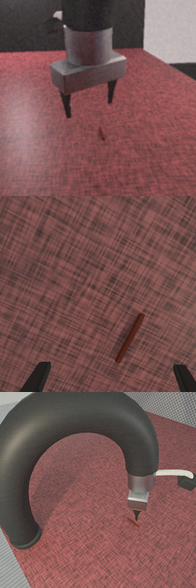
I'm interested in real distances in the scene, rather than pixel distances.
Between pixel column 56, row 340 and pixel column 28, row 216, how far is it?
10 centimeters

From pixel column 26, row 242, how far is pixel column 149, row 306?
11 centimeters

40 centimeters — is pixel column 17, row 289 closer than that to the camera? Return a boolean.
true

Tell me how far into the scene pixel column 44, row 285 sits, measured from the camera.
19 centimeters

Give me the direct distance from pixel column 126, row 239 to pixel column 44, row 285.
8 centimeters

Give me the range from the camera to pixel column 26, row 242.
18 centimeters

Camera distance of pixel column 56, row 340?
20 centimeters

